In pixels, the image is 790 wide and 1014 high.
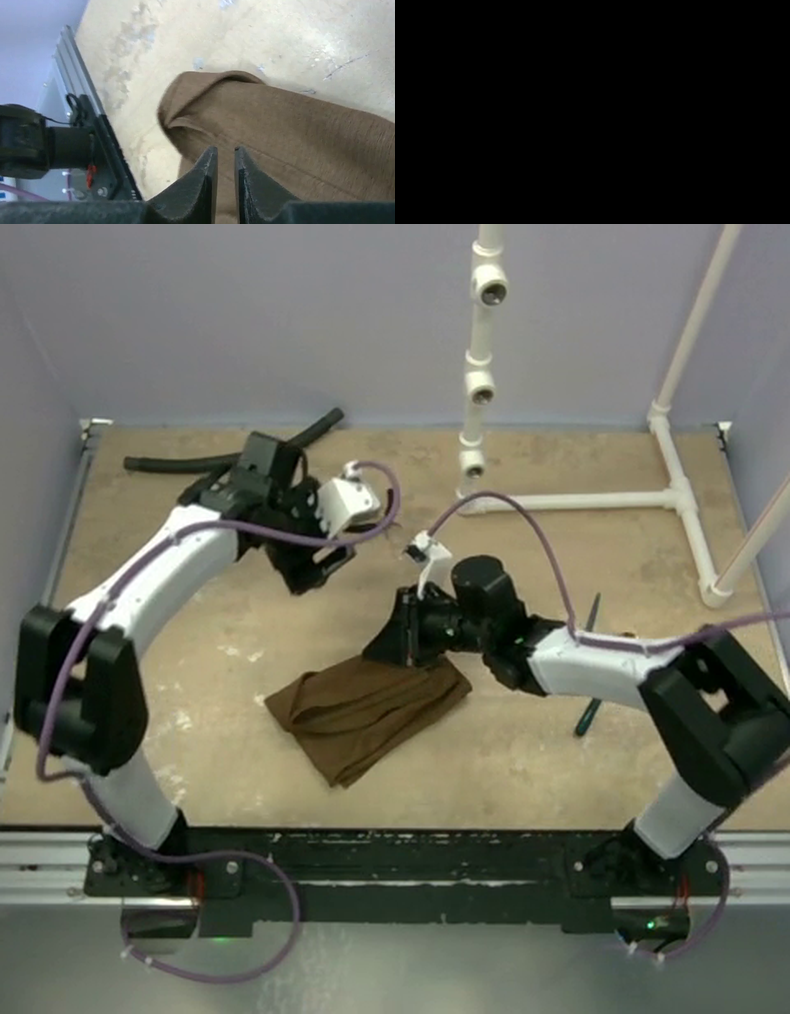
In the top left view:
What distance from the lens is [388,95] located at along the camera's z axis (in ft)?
0.575

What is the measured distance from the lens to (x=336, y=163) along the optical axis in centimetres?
19.1

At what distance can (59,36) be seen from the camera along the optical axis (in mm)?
636

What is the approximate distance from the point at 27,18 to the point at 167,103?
447mm

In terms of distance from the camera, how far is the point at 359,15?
0.637ft

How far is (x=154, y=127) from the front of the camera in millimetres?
368

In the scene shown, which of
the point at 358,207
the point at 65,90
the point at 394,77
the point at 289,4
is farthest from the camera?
the point at 65,90

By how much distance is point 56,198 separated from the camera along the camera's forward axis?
0.560m

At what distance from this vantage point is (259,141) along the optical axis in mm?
239

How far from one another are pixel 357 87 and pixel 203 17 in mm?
186

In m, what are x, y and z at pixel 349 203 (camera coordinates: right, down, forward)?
(0.018, 0.011, 0.032)

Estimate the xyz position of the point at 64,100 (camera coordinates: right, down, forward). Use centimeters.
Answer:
(-25.7, -2.2, 58.7)

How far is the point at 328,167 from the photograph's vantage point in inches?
7.69

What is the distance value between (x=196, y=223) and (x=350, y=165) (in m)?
0.158

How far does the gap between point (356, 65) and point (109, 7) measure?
16.43 inches

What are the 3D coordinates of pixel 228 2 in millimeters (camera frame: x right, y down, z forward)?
(32, -111, 292)

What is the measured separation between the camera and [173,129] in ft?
0.926

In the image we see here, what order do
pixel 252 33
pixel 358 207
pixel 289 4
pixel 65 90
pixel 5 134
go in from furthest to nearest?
pixel 65 90 → pixel 5 134 → pixel 252 33 → pixel 289 4 → pixel 358 207

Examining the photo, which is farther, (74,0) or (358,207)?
(74,0)

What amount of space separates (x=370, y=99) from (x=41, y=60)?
0.657 m

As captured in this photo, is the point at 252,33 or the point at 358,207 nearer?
the point at 358,207

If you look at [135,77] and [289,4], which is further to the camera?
[135,77]
